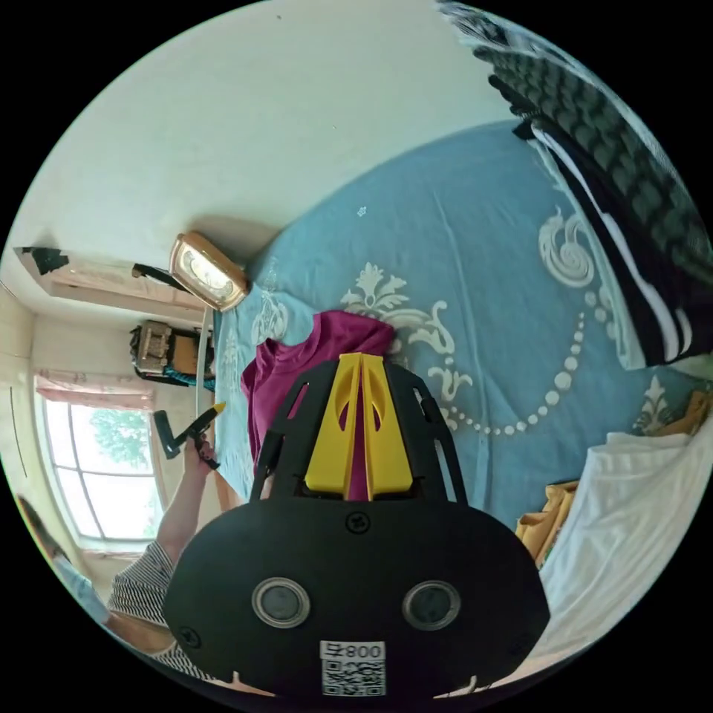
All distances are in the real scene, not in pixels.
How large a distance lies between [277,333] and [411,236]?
0.42 m

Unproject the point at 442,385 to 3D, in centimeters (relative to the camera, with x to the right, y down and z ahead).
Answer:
(10.9, 2.7, 26.1)

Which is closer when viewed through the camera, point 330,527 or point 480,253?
point 330,527

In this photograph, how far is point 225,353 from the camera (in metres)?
0.89

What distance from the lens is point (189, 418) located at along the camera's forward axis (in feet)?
8.10

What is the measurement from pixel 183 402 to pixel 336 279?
3339mm

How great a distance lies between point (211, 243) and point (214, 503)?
3.95m

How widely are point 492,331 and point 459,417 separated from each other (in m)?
0.11

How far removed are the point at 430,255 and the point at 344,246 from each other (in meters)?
0.20

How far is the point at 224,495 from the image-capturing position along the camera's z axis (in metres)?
2.72

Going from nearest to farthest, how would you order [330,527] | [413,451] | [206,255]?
[330,527], [413,451], [206,255]

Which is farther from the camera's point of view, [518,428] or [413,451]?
[518,428]

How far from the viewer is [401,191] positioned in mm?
317

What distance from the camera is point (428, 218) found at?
0.934 ft

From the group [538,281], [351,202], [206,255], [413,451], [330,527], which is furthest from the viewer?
[206,255]

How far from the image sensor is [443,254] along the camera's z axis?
0.880ft

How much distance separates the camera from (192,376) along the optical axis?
2.04 metres

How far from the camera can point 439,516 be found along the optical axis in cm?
4.5

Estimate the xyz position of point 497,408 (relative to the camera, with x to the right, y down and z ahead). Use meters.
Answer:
(0.164, 0.052, 0.212)

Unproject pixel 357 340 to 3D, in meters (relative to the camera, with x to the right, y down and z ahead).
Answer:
(-0.003, -0.040, 0.347)

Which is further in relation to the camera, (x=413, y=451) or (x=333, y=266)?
(x=333, y=266)

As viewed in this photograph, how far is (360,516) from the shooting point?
47 millimetres

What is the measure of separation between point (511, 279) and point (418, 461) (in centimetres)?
26.3
